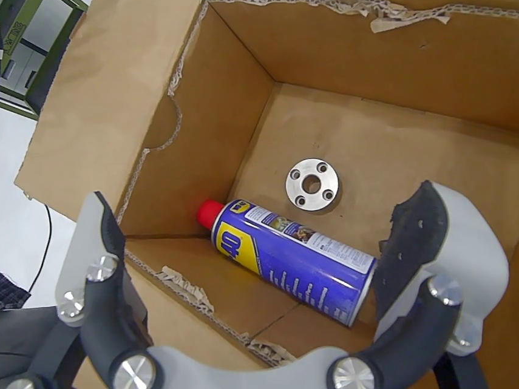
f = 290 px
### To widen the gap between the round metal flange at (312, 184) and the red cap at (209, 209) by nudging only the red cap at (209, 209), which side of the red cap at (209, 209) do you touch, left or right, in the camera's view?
right

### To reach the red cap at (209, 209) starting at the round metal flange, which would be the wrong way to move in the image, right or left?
right

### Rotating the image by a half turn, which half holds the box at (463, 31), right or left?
left

